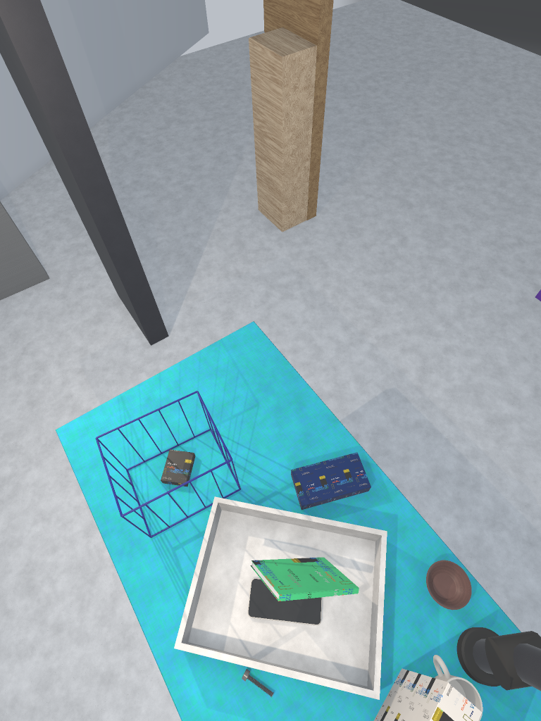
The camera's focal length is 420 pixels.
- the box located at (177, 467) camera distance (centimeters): 107
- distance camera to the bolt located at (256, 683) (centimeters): 84
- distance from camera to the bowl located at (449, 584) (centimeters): 93
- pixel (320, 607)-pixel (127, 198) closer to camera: pixel (320, 607)
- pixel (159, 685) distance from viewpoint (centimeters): 139
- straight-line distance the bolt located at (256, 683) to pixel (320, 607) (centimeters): 19
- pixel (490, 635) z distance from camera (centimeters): 85
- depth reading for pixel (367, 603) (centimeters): 92
